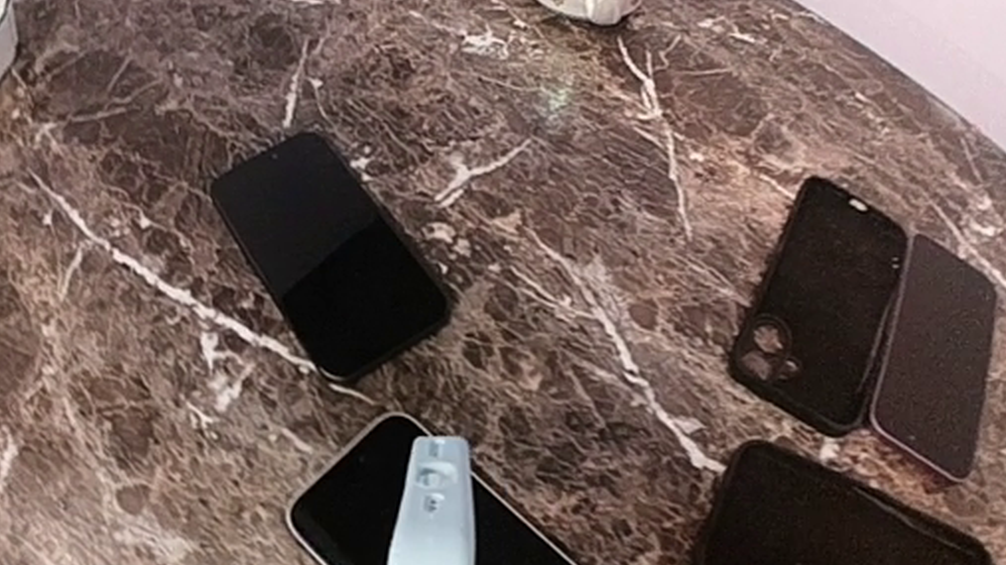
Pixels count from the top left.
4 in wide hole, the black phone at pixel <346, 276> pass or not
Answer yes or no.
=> Yes.
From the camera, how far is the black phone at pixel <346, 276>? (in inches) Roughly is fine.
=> Looks like 13 in.
